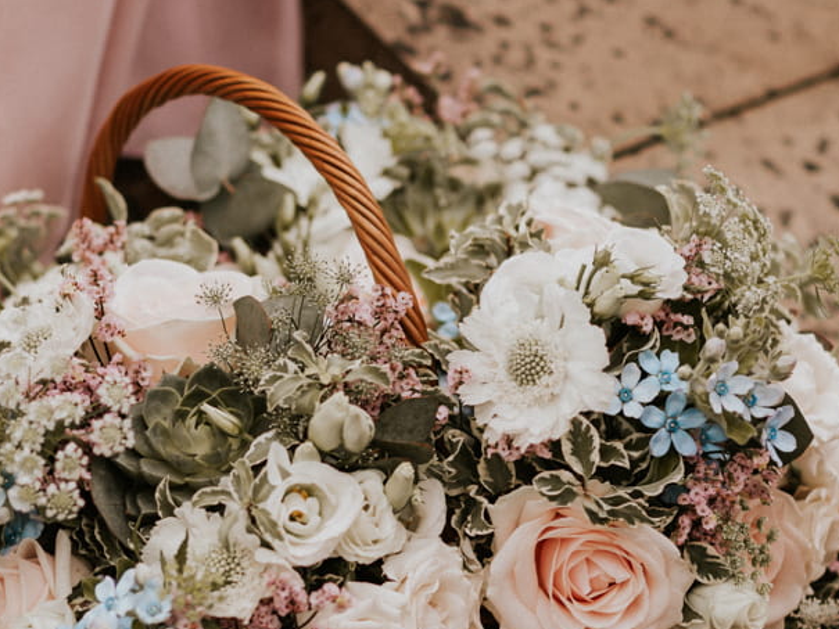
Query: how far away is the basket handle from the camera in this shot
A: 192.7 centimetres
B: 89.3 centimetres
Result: B
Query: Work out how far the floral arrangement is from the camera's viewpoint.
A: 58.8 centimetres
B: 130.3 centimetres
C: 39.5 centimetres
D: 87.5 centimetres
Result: D
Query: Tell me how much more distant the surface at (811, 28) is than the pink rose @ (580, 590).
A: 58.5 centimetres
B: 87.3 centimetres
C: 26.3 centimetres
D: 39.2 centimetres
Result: A
